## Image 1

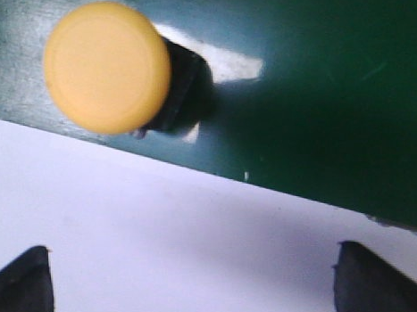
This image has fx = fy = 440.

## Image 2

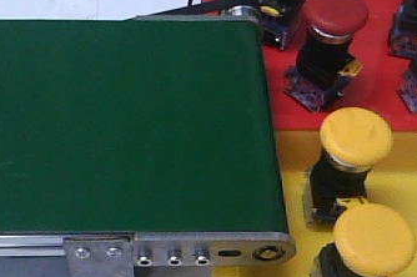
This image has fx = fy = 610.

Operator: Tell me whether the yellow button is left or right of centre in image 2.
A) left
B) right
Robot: B)
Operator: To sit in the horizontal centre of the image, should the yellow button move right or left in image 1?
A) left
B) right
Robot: B)
